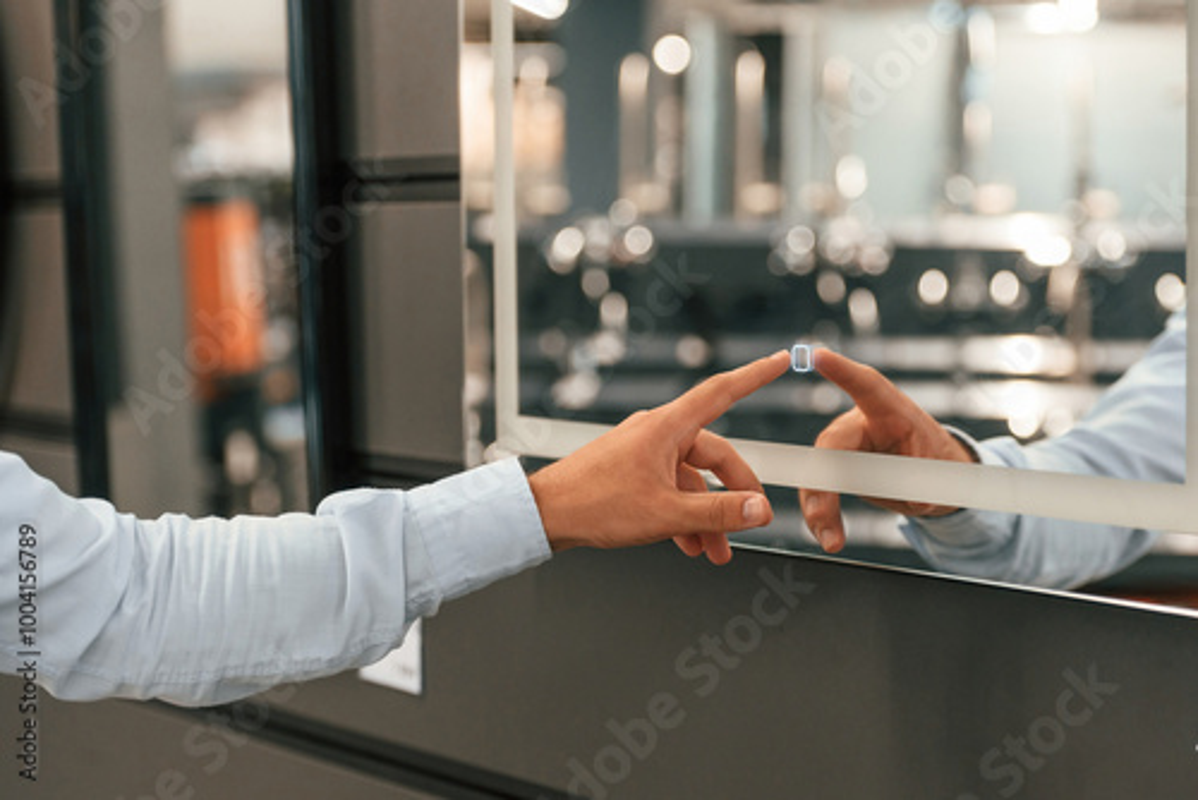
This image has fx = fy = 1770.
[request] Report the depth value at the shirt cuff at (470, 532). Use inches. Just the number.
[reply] 41.8
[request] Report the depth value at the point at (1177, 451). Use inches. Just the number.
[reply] 39.5
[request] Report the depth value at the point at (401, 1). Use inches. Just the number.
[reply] 53.7
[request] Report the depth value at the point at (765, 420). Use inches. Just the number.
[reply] 46.6
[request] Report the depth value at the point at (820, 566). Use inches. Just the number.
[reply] 46.6
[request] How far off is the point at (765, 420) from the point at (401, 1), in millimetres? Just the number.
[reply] 454
